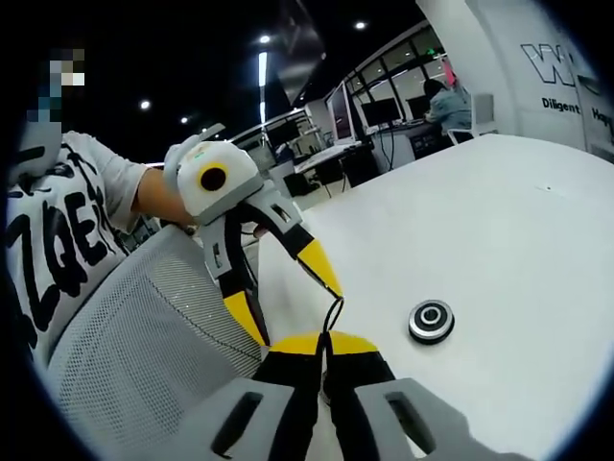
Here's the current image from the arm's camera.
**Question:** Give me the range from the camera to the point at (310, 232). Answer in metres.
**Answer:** about 0.447 m

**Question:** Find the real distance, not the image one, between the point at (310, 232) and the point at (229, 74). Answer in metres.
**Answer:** about 3.368 m

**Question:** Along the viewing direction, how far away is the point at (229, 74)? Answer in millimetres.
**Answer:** about 2216 mm

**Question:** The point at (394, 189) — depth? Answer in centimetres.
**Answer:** about 47.6 cm

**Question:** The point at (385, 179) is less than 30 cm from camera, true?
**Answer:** no

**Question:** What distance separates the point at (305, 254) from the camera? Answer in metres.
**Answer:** about 0.156 m

